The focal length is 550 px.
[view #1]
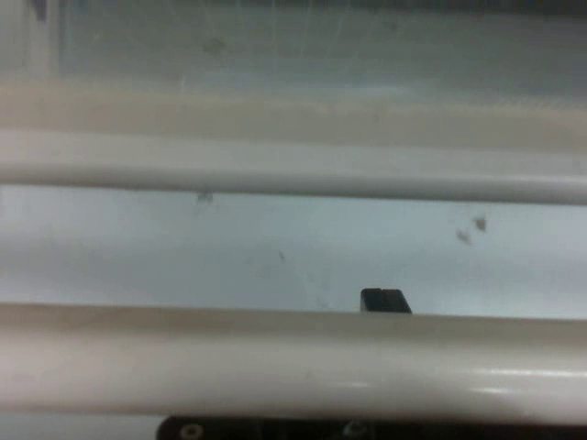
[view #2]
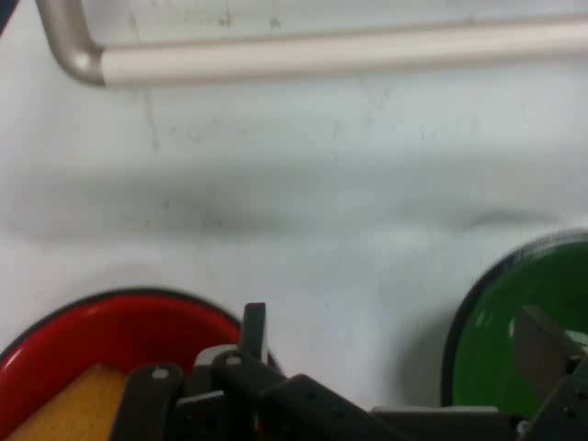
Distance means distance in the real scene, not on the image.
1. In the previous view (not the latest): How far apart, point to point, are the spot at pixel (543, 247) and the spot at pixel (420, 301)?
Around 2.8in.
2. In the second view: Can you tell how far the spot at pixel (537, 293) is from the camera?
Around 11.7in.
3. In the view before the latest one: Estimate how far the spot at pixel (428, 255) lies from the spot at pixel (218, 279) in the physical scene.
It comes to 4.2in.
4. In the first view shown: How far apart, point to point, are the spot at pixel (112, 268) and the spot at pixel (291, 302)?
They're about 3.5in apart.
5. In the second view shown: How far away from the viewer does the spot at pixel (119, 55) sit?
Somewhere near 9.2in.
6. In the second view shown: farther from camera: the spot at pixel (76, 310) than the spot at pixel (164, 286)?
no
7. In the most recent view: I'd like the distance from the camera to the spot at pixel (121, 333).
Maybe 10.7in.
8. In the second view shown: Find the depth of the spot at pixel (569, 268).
That's 11.6in.
